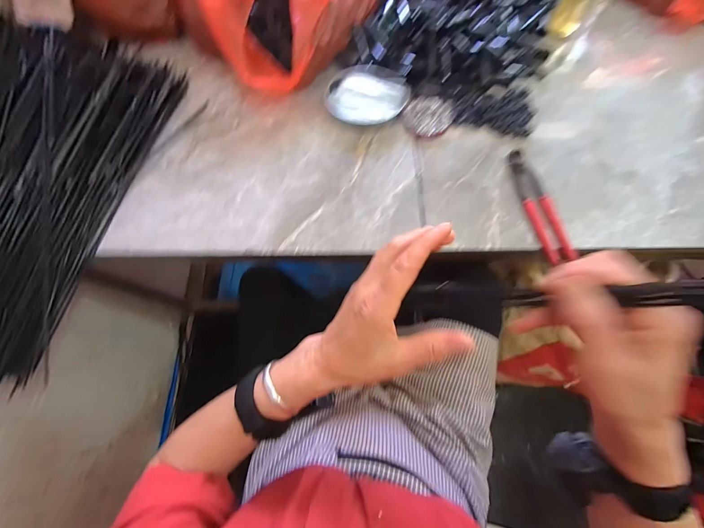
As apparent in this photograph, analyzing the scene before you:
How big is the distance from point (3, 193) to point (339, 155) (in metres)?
0.48

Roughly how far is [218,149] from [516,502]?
1.31m

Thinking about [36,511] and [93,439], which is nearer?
[36,511]

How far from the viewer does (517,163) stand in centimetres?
50.2

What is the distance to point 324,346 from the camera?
0.26 meters

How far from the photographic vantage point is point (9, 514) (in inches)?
19.93

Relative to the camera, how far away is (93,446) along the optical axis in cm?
68.0

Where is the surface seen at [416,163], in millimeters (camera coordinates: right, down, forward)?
(109, -169, 513)

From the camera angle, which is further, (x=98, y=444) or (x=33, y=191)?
(x=98, y=444)

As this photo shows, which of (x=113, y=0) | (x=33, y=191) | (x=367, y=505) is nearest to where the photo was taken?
(x=367, y=505)

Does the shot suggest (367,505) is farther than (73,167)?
No

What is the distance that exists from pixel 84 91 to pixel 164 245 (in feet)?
0.92

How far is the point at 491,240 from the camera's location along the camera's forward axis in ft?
1.54

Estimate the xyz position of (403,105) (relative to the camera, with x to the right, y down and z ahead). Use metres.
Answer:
(0.089, -0.274, 0.528)

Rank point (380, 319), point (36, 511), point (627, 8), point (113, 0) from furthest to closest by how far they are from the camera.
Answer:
point (627, 8) > point (36, 511) > point (113, 0) > point (380, 319)

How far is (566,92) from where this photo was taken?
21.93 inches

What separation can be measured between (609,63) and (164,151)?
0.84 m

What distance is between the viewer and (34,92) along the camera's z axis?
465mm

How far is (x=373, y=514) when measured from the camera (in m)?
0.26

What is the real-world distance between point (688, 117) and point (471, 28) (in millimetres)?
431

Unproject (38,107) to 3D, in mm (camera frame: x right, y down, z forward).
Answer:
(-473, -235, 460)

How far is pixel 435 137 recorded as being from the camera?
1.729 feet

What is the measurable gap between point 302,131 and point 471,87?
0.31 metres
